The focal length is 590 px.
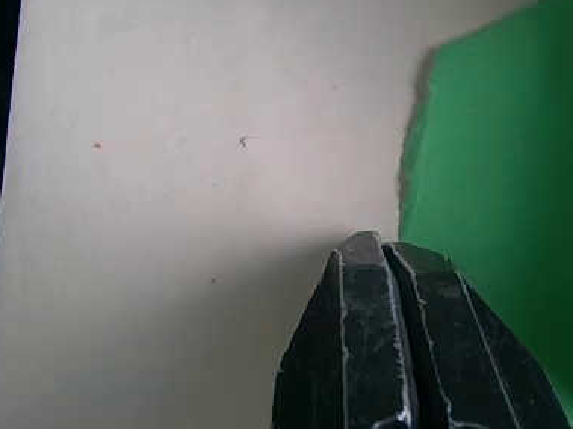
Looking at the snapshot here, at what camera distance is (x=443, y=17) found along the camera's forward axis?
0.426 ft

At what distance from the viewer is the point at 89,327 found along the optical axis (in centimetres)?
9.9

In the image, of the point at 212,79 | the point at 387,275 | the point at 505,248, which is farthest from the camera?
the point at 212,79

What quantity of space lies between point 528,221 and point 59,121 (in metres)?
0.090

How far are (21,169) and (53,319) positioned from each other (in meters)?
0.031

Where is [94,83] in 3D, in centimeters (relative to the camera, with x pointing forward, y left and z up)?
(12.4, 3.9, 2.7)

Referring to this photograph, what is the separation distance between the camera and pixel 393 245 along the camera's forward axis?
0.087m

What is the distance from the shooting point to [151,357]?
9.7cm

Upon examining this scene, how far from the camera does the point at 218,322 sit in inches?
3.94

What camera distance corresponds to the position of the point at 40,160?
0.375 feet

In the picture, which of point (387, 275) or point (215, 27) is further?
point (215, 27)

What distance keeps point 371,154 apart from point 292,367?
0.197 ft

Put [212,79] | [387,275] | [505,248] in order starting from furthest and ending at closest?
[212,79]
[505,248]
[387,275]

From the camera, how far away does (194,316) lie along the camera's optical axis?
101 mm

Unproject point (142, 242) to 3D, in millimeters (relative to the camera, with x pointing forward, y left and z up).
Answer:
(107, 25, -5)

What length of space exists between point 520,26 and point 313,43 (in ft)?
0.147

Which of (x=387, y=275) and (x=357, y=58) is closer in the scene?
(x=387, y=275)

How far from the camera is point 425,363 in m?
0.063

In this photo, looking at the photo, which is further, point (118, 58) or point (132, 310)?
point (118, 58)

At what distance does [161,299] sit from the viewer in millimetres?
102

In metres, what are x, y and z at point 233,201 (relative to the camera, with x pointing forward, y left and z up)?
(0.112, 0.010, 0.002)
